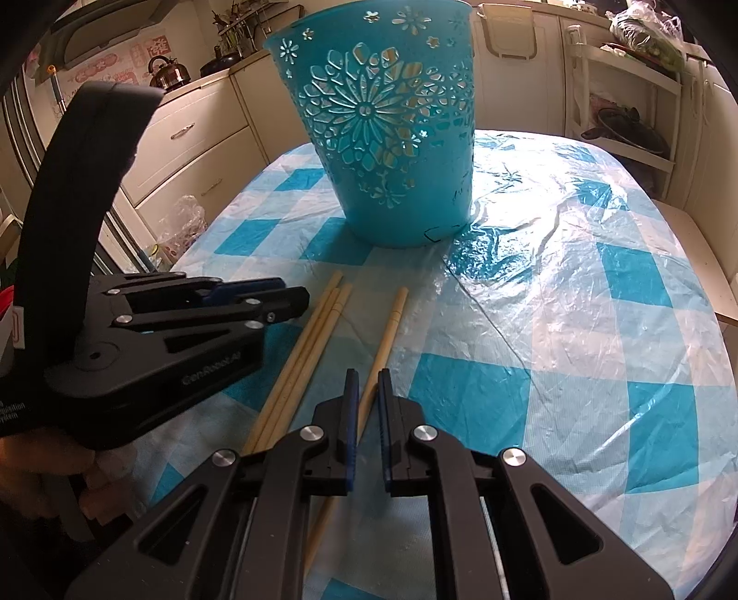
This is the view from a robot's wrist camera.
Question: Which of the spot at (421, 211) or the teal basket at (383, 125) is the shorter distance from the camera?
Answer: The teal basket at (383, 125) is nearer the lens.

Question: Which of the single chopstick at (390, 326) or the spot at (467, 528) is the shorter distance from the camera?
Answer: The spot at (467, 528) is nearer the lens.

Question: Which of the spot at (217, 514) or the spot at (349, 356) is the shorter distance from the camera?
Answer: The spot at (217, 514) is nearer the lens.

Question: Which of the spot at (300, 125) or the blue-and-white checked tablecloth at (577, 300) is the shorter distance from the camera?
Answer: The blue-and-white checked tablecloth at (577, 300) is nearer the lens.

Question: Which of the spot at (568, 105) or the spot at (399, 378) is the shorter distance from the camera?
Answer: The spot at (399, 378) is nearer the lens.

Question: What is the Euclidean distance between the single chopstick at (390, 326) and the blue-and-white checked tablecloth at (577, 300) in metres? Round it.
Answer: Around 0.11 m.

Question: Next, the distance between the spot at (349, 356) and the teal basket at (383, 125). Use metres. Round it.
Answer: Around 0.12 m.

Question: I want to know how far the spot at (399, 378) is from the spot at (300, 125). Use metres. Round it.
Answer: Best guess: 1.42 m.

